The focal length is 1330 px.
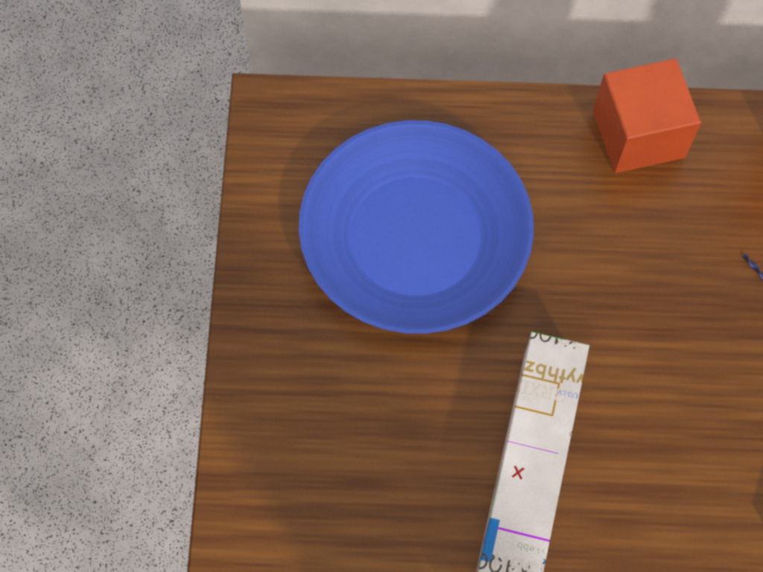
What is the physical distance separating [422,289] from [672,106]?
0.214m

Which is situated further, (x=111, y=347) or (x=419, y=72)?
(x=111, y=347)

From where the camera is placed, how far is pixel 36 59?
1.908 m

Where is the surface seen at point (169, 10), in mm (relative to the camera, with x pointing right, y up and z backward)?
(-310, 402, -1940)

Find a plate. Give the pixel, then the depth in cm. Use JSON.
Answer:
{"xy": [416, 226], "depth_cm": 93.9}

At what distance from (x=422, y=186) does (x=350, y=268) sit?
0.272 ft

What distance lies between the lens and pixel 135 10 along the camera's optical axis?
1.939 m

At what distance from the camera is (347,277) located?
3.009 ft

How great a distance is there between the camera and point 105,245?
1798mm

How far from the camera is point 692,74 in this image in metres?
1.189

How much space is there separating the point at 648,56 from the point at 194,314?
0.803 meters

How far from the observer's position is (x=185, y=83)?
189.4cm

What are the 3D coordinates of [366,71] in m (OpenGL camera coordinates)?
(-0.013, 0.195, -1.205)

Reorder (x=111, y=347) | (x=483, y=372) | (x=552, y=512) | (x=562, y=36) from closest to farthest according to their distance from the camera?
1. (x=552, y=512)
2. (x=483, y=372)
3. (x=562, y=36)
4. (x=111, y=347)

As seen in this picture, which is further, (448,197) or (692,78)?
(692,78)

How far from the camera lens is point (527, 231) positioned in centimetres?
91.7

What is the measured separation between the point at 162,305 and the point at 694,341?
0.992m

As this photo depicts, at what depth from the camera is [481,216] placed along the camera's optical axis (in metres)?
0.941
